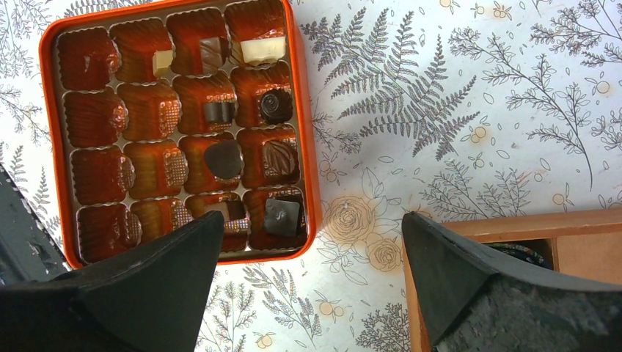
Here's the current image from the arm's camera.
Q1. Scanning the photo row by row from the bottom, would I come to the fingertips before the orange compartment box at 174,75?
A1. yes

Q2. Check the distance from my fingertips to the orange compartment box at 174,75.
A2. ~6.1 in

